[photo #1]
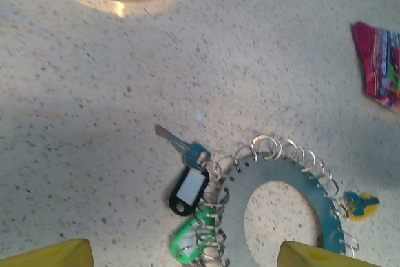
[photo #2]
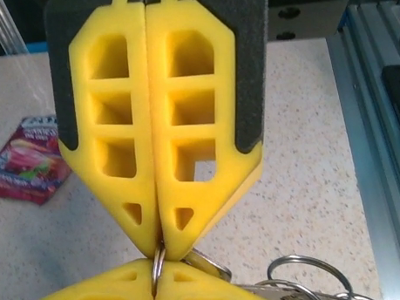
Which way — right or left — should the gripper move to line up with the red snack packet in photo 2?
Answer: left
